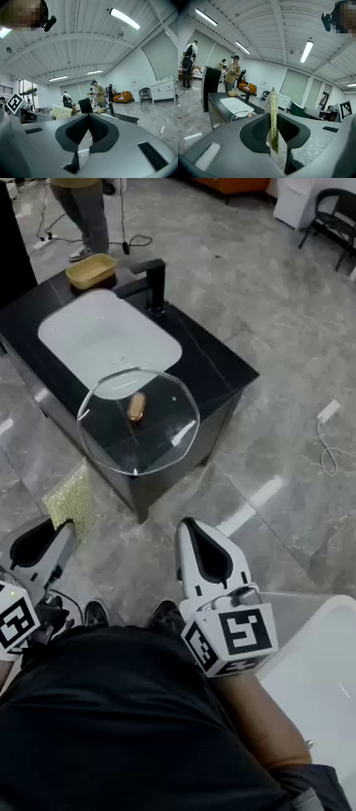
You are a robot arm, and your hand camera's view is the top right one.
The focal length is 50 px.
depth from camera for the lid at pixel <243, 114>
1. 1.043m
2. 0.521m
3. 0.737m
2
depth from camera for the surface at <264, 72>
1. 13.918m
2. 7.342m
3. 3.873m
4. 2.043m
3
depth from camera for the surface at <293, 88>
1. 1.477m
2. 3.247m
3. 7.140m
2
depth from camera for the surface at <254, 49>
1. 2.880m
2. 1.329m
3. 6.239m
1
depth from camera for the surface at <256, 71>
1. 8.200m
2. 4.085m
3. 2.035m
2
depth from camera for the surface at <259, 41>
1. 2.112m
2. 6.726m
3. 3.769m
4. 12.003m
1
